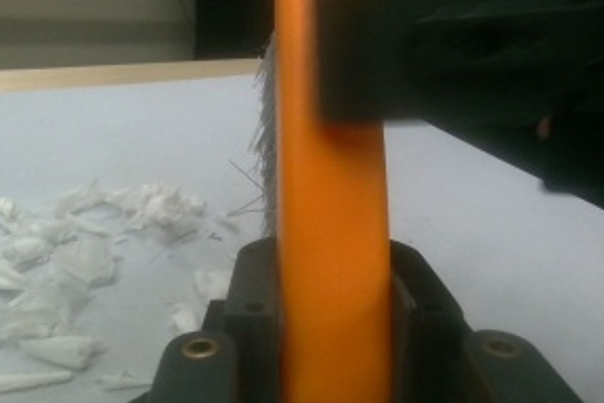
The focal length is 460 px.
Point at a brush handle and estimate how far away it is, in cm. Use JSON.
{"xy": [334, 271], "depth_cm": 8.4}
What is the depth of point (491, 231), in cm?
33.7
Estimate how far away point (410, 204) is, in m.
0.343
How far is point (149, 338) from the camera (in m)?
0.197
